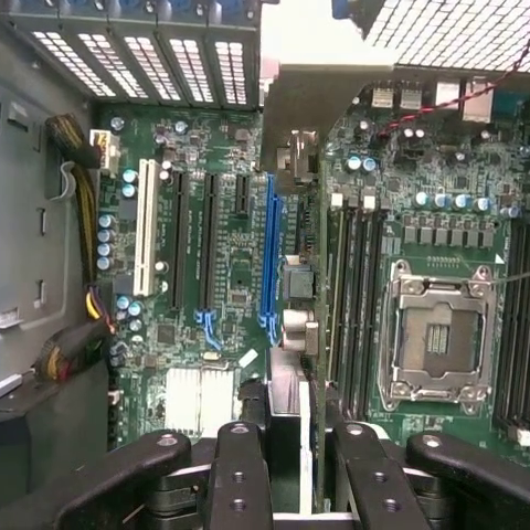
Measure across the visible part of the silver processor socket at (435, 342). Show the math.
Physical size ≈ 8.3 cm
Opposite edges: (432, 400), (440, 277)
Size in pixels = √((440 − 432)² + (400 − 277)²) = 123 px
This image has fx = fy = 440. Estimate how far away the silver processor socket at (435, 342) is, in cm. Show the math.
Depth = focal length × physical size ÷ size in pixels = 440 × 8.3 ÷ 123 = 29.7 cm
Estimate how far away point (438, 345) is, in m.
0.291
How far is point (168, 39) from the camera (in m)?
0.189
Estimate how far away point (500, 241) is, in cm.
29.0
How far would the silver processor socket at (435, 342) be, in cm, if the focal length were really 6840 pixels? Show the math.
Depth = focal length × physical size ÷ size in pixels = 6840 × 8.3 ÷ 123 = 461.6 cm
